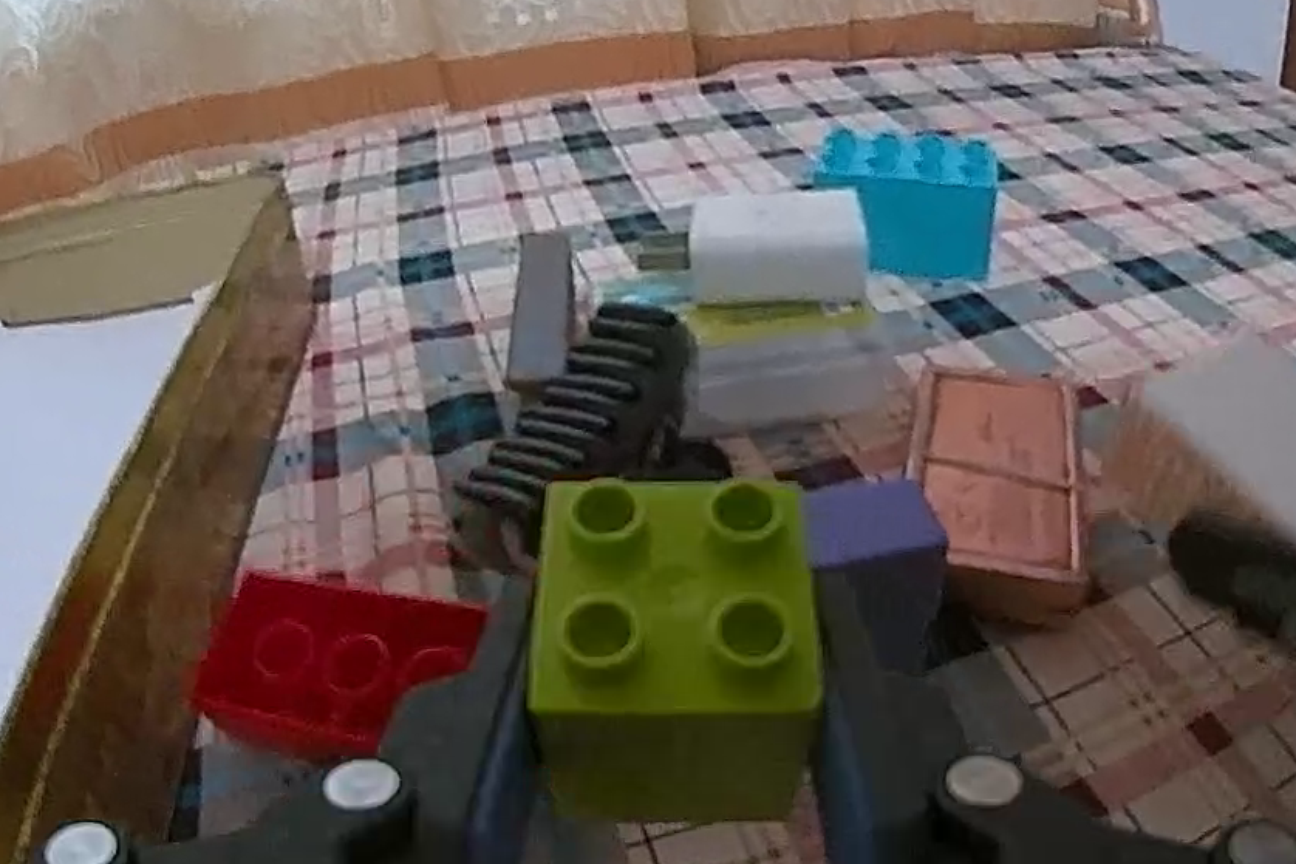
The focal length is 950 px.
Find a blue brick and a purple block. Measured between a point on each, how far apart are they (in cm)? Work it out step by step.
Blue brick: pixel (927, 192), depth ~ 30.6 cm
Purple block: pixel (874, 534), depth ~ 16.3 cm
Offset across the image ~ 10.1 cm
Depth offset = 30.6 - 16.3 = 14.3 cm
Distance = sqrt(offset across the image**2 + depth offset**2) = sqrt(10.1**2 + 14.3**2) = 17.5 cm
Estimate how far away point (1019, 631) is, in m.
0.19
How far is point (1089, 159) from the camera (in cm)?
42.3
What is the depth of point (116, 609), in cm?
14.8
